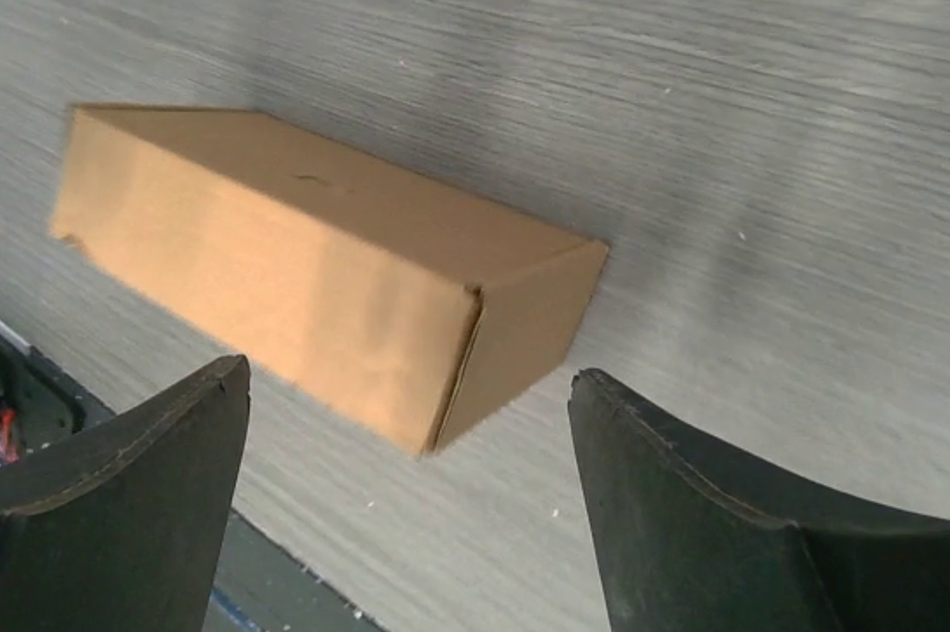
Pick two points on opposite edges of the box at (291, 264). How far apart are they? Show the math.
Real span: about 19.2 cm
Opposite edges: (63, 177), (555, 366)
Span in pixels = sqrt((555 - 63)^2 + (366 - 177)^2) = 527 px
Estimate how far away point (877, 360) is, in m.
0.203
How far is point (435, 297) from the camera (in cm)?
17.4
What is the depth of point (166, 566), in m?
0.103
